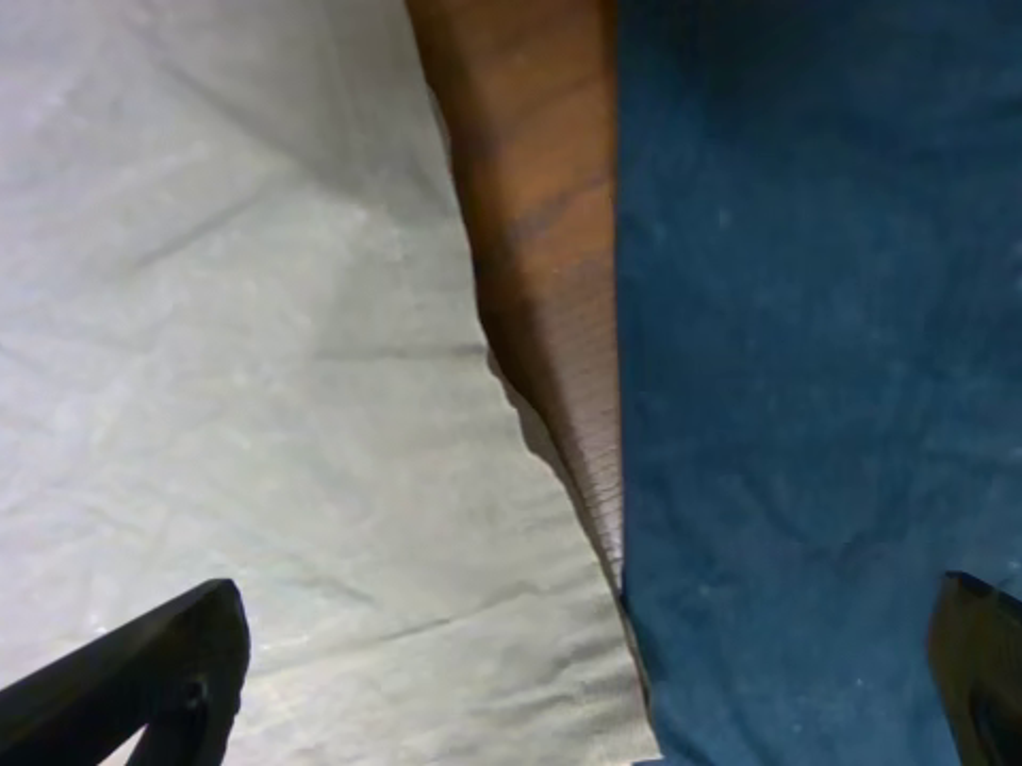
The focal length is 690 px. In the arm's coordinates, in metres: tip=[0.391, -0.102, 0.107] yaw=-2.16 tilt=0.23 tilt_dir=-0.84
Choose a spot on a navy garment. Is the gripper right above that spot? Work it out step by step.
Navy garment: pixel (929, 320)
Going straight down, the gripper lands at: (561, 416)
Gap right in the image: about 0.101 m
Gap up in the image: about 0.030 m
Image right, in the arm's axes = (cos(yaw), sin(yaw)) = (cos(-2.16), sin(-2.16)) = (-0.556, -0.831)
Image up, in the arm's axes = (-sin(yaw), cos(yaw)) = (0.831, -0.556)
Move = gap right * image right + gap up * image up = 0.101 * (-0.556, -0.831) + 0.030 * (0.831, -0.556) = (-0.031, -0.101) m
Target = tip + move = (0.391, -0.102) + (-0.031, -0.101) = (0.360, -0.203) m
Distance to move = sqrt((-0.031)^2 + (-0.101)^2) = 0.106 m
Lined up (within 0.02 m)? 0.106 >= 0.02, so no
